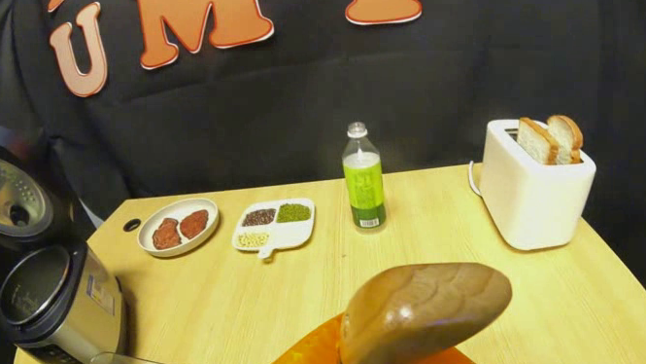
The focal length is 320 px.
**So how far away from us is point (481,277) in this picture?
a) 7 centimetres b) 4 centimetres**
a)

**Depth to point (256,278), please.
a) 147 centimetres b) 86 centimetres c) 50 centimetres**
c)

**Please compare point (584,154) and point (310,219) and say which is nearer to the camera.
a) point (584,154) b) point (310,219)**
a)

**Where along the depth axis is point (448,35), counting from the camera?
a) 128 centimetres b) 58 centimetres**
b)

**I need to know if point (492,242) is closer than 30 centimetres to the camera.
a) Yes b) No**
b)

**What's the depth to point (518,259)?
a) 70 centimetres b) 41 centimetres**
b)

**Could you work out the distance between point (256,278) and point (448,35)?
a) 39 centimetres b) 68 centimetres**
b)

